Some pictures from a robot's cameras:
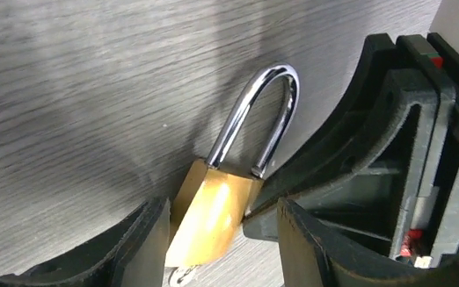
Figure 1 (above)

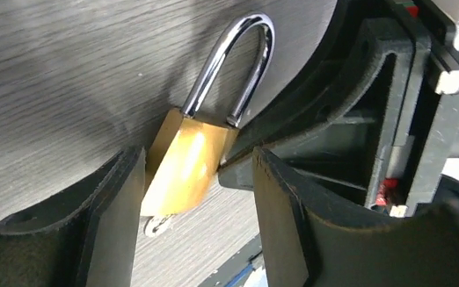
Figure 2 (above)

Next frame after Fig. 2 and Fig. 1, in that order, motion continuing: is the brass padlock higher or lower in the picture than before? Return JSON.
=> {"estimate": "lower"}
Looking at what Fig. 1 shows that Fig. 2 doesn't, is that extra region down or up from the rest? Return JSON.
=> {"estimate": "up"}
